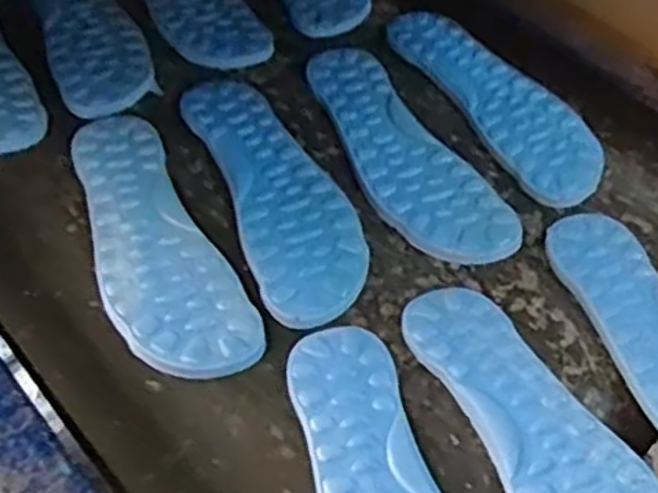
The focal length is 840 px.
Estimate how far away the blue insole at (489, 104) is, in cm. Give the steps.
Edge pixels: (414, 11), (588, 199)
Physical size: about 21.0 cm
Size in the image = sqrt((588 - 414)^2 + (199 - 11)^2) = 256 px
Distance = focal length * physical size / size in the image = 840 * 21.0 / 256 = 68.9 cm
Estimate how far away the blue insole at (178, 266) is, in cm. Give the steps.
Edge pixels: (79, 128), (221, 378)
Physical size: about 19.7 cm
Size in the image = sqrt((221 - 79)^2 + (378 - 128)^2) = 288 px
Distance = focal length * physical size / size in the image = 840 * 19.7 / 288 = 57.5 cm
